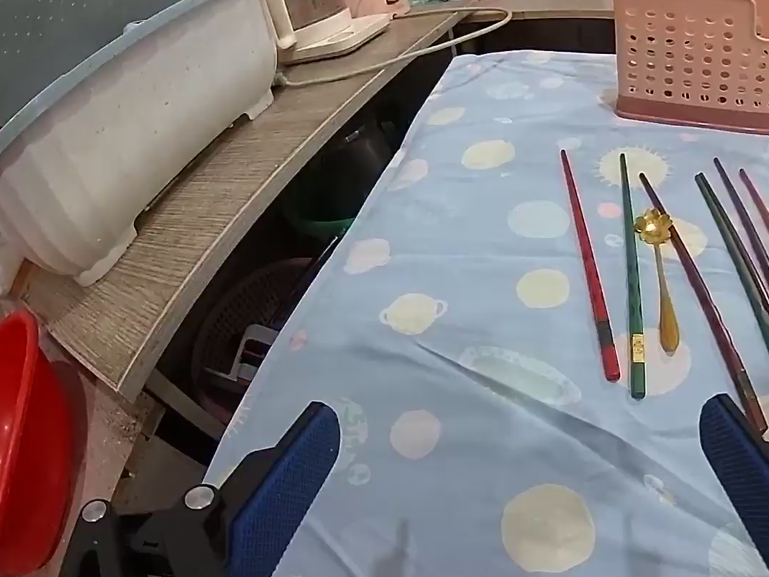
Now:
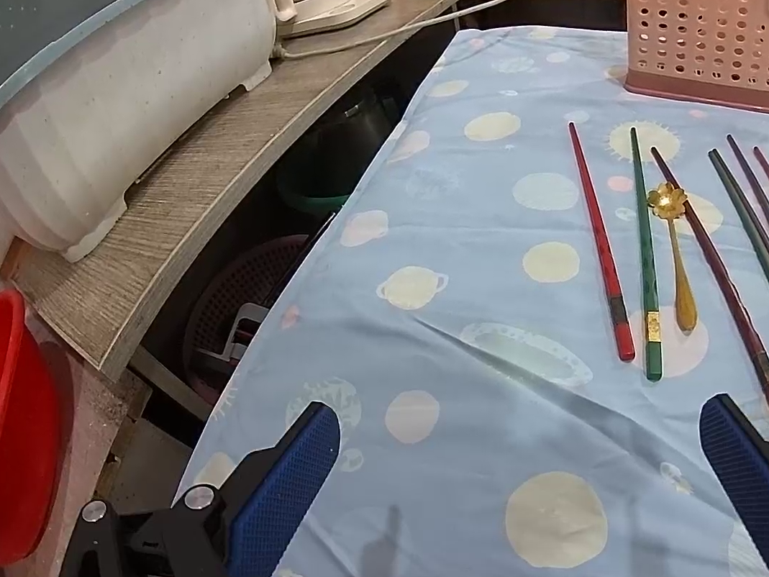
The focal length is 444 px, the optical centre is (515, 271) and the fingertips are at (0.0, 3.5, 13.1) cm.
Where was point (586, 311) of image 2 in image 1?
[576, 334]
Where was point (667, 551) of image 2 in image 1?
[660, 560]
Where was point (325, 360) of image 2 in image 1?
[332, 381]
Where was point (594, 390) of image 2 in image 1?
[583, 408]
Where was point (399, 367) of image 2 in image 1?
[402, 387]
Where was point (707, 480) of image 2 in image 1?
[691, 491]
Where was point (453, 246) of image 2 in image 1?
[452, 272]
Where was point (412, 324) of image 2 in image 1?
[414, 348]
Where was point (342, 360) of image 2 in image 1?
[348, 381]
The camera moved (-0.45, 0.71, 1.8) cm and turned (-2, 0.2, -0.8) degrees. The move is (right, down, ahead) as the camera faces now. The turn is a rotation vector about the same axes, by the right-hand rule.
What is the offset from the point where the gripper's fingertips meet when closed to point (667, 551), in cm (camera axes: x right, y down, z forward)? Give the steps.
Match in image 1: (660, 560)
Lens distortion: too large to triangulate
Depth ~ 15.8 cm
Right of the camera ~ 6.7 cm
Down from the camera ~ 12.3 cm
Offset = (right, down, depth) - fingertips = (6.7, 12.3, 15.8) - (0.0, 3.5, 13.1) = (6.7, 8.8, 2.7) cm
Between the fingers? no
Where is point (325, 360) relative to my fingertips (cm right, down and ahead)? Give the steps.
Match in image 1: (332, 381)
Lens distortion: too large to triangulate
Depth ~ 24.8 cm
Right of the camera ~ -11.6 cm
Down from the camera ~ 5.4 cm
Offset = (right, down, depth) - fingertips = (-11.6, 5.4, 24.8) - (0.0, 3.5, 13.1) = (-11.6, 1.9, 11.7) cm
Between the fingers? no
